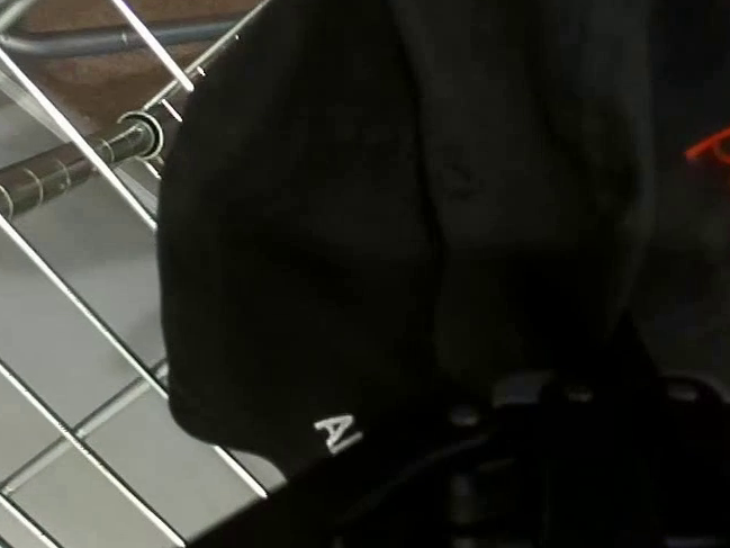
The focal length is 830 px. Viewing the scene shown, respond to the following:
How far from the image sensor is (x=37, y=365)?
802 millimetres

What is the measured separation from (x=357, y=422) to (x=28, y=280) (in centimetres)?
80.0

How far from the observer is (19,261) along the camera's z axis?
2.982ft

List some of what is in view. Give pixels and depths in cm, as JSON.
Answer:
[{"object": "black cap", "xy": [727, 18], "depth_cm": 14.1}]

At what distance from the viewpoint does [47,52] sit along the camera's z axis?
3.025ft

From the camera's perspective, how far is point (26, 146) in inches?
42.83

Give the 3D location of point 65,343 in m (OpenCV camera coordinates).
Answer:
(-0.296, 0.070, 0.852)

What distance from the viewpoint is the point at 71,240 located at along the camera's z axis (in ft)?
3.317

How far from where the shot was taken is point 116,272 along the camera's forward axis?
3.350ft

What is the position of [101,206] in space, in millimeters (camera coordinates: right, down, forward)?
(-340, -87, 1112)

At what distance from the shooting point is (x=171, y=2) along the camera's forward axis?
1185 mm

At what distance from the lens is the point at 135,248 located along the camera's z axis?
3.577 feet

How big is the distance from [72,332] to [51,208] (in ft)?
0.734
